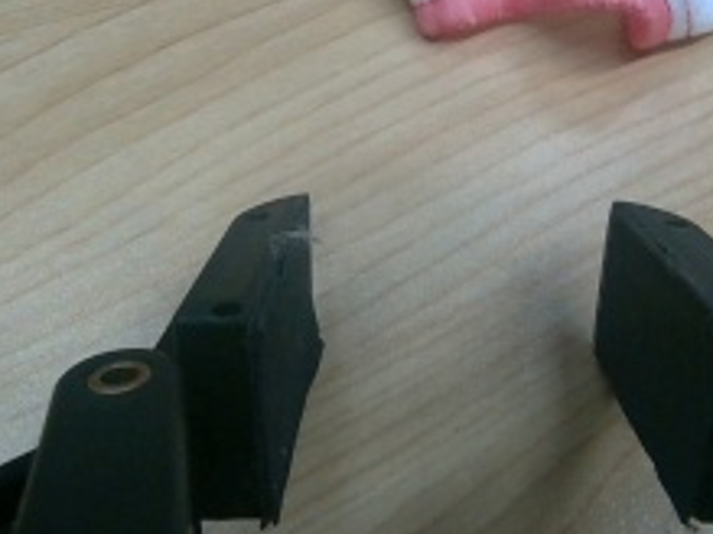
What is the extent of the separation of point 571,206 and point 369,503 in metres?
0.06

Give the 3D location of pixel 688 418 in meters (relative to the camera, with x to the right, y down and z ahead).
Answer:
(0.035, 0.016, 0.073)

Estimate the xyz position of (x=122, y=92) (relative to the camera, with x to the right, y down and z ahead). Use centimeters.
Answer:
(-4.3, -3.3, 13.2)

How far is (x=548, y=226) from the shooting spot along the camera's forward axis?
11.8cm

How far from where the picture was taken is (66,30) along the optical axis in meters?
0.14

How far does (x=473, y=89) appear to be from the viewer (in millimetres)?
132

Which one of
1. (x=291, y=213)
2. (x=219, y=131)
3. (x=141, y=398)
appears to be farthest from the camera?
(x=219, y=131)

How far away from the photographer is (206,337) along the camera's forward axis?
0.07 metres

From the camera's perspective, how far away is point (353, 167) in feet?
0.41

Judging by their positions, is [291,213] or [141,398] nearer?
[141,398]

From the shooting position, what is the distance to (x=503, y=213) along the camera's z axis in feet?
0.39

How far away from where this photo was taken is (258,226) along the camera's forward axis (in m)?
0.09

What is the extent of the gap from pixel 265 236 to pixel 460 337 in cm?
3.9

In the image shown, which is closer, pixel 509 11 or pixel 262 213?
pixel 262 213

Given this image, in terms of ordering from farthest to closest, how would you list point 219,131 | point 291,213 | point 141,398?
point 219,131 → point 291,213 → point 141,398

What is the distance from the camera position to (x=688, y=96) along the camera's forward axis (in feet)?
0.43

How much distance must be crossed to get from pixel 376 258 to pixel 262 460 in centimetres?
4.9

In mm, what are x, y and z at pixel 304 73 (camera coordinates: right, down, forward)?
(-10, -37, 134)

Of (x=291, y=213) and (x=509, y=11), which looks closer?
(x=291, y=213)

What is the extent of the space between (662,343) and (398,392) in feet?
0.13

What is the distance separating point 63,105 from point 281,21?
0.04 meters

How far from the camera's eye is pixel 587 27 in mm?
139

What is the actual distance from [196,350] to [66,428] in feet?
0.04
